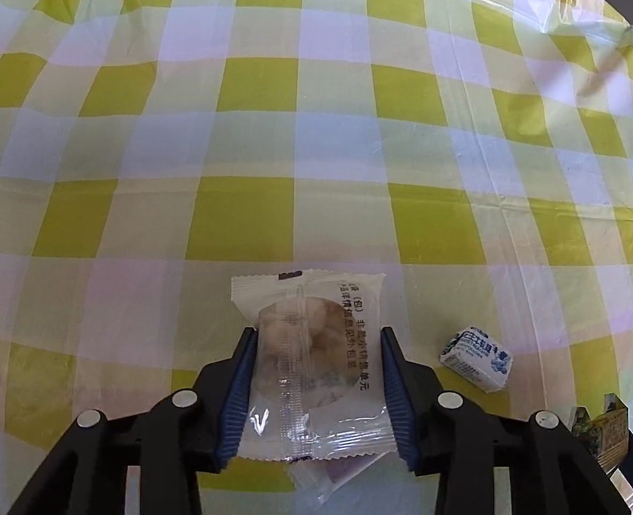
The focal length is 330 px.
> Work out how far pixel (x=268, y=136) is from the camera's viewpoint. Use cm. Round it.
20cm
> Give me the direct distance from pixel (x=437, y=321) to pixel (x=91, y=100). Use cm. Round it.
28cm
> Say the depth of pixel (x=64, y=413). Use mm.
117mm
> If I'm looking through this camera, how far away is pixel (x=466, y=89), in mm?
231mm
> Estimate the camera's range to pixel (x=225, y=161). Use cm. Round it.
19cm
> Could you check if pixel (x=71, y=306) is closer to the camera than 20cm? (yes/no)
yes
